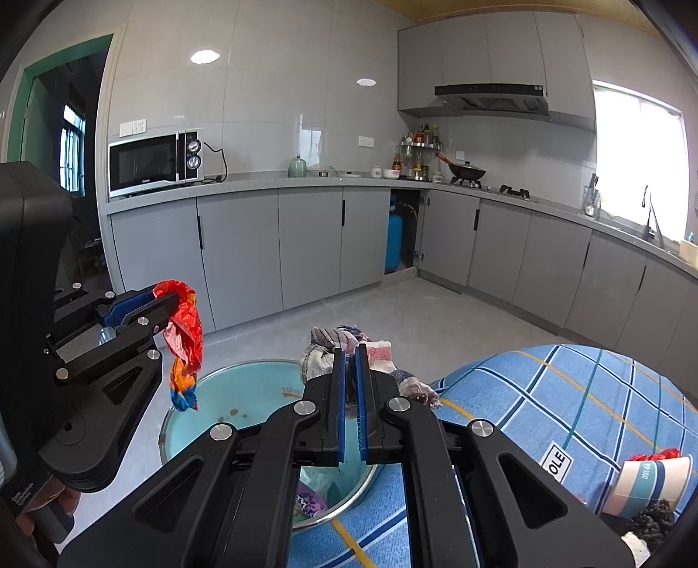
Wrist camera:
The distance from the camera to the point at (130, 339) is 0.104 m.
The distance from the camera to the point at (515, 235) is 1.474 m.
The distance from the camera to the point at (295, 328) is 1.445 m.
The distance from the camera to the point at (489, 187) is 1.953 m.
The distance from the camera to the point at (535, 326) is 1.482 m.
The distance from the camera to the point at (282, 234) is 1.292 m.
